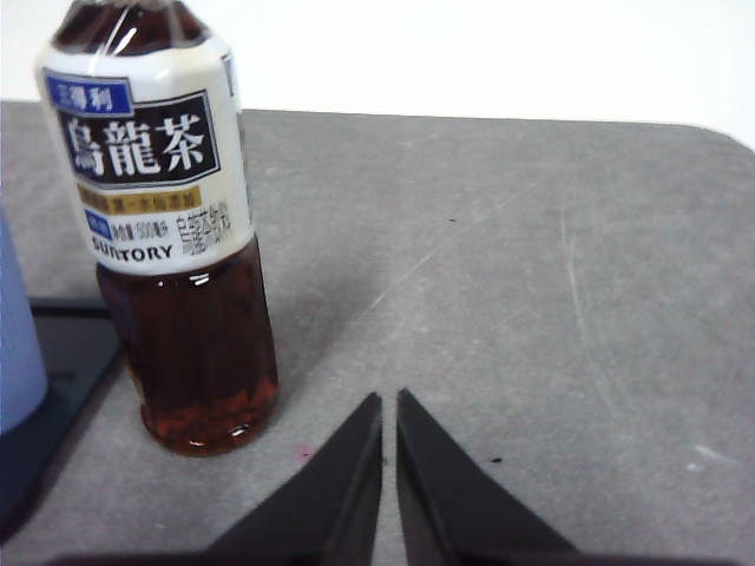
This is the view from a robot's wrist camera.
Input: In the tool frame, what's the up-or-down component of the offset to the dark tea bottle from the tool axis? Tell me briefly.
Output: Should be 21 millimeters up.
Input: Say the depth of the dark tea bottle. Tell me briefly.
Output: About 180 millimeters from the camera.
Input: Estimate the left/right move needed to align the gripper with the dark tea bottle. Tell me briefly.
Output: Around 71 millimeters left.
